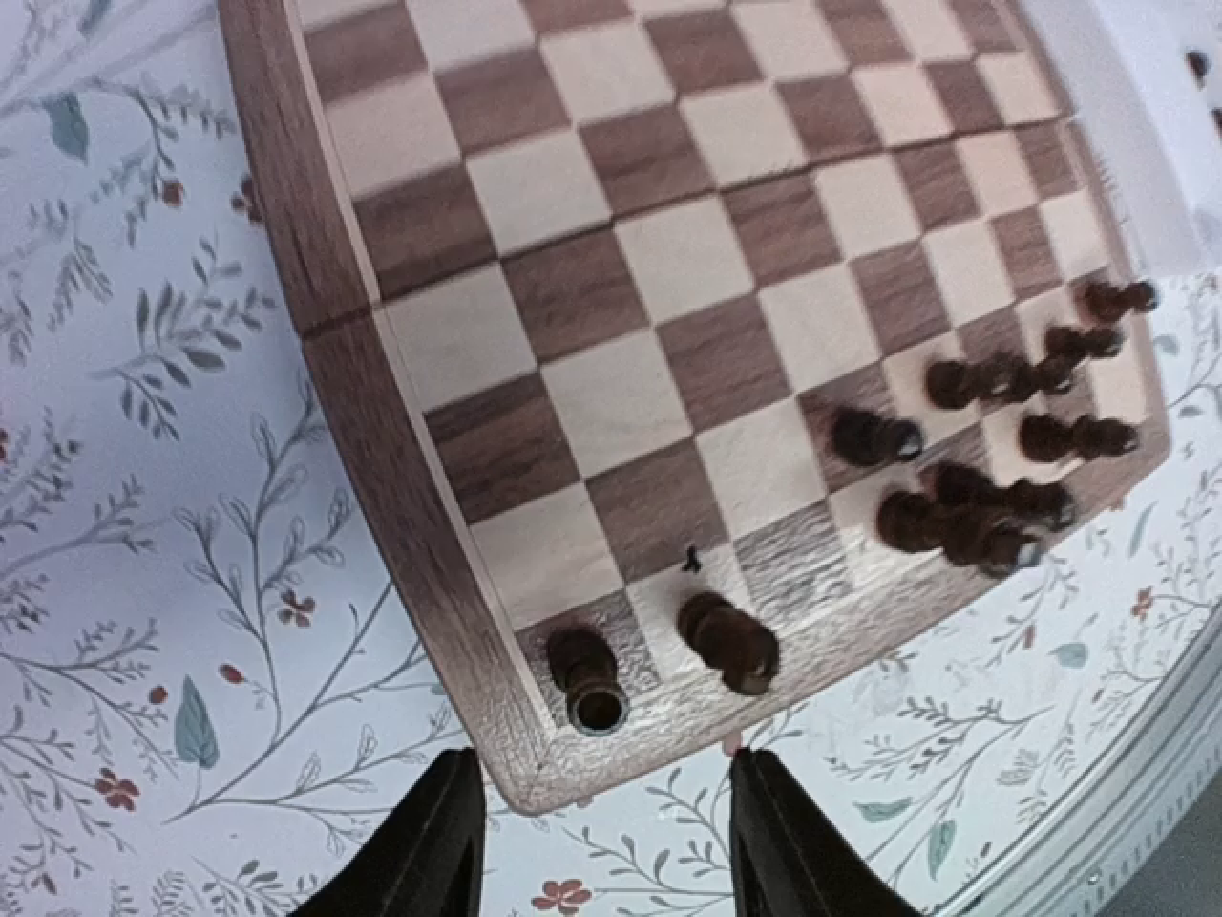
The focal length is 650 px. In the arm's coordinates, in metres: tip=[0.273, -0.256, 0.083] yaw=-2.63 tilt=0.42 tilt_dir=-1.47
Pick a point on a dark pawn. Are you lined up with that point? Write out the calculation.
Dark pawn: at (732, 640)
Spot straight below the gripper: (573, 678)
Gap right in the image ≈ 0.036 m
Gap up in the image ≈ 0.006 m
Image right, in the arm's axes = (cos(yaw), sin(yaw)) = (cos(-2.63), sin(-2.63)) = (-0.872, -0.490)
Image up, in the arm's axes = (-sin(yaw), cos(yaw)) = (0.490, -0.872)
Move = gap right * image right + gap up * image up = 0.036 * (-0.872, -0.490) + 0.006 * (0.490, -0.872) = (-0.028, -0.023) m
Goal = tip + move = (0.273, -0.256) + (-0.028, -0.023) = (0.245, -0.279) m
Distance to move = sqrt((-0.028)^2 + (-0.023)^2) = 0.036 m
Lined up (within 0.02 m)? 0.036 >= 0.02, so no
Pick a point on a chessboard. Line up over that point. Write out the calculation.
Chessboard: at (604, 247)
Spot straight below the gripper: (573, 678)
Gap right in the image ≈ 0.012 m
Gap up in the image ≈ 0.099 m
Image right, in the arm's axes = (cos(yaw), sin(yaw)) = (cos(-2.63), sin(-2.63)) = (-0.872, -0.490)
Image up, in the arm's axes = (-sin(yaw), cos(yaw)) = (0.490, -0.872)
Move = gap right * image right + gap up * image up = 0.012 * (-0.872, -0.490) + 0.099 * (0.490, -0.872) = (0.038, -0.092) m
Goal = tip + move = (0.273, -0.256) + (0.038, -0.092) = (0.311, -0.348) m
Distance to move = sqrt(0.038^2 + (-0.092)^2) = 0.100 m
Lined up to begin with (within 0.02 m)? 0.100 >= 0.02, so no
